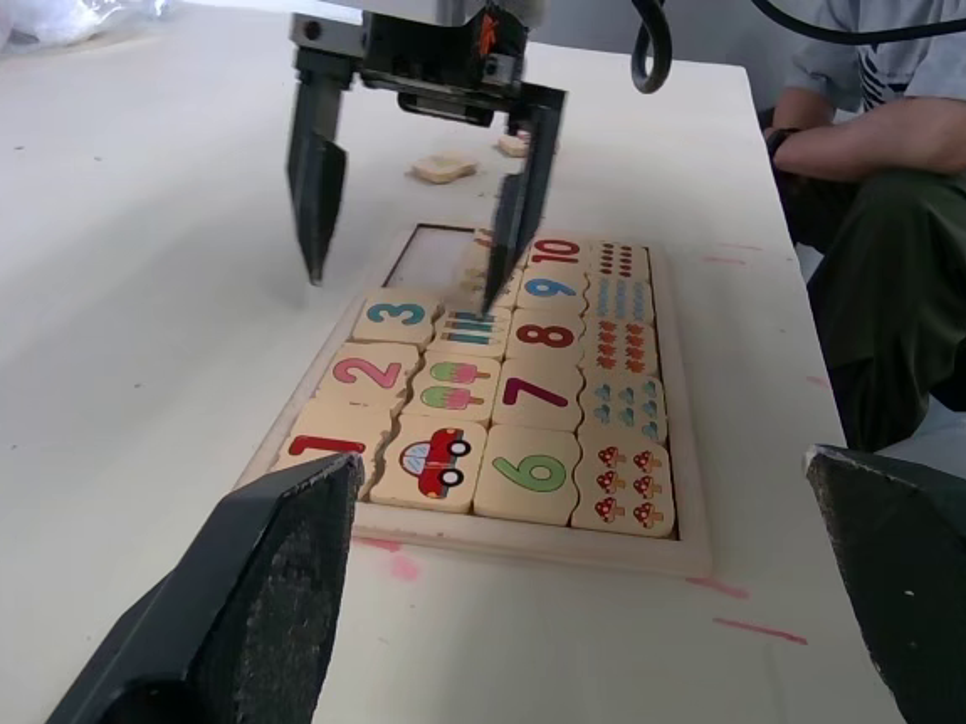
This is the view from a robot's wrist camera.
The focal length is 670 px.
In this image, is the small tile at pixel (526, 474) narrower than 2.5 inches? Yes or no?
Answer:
yes
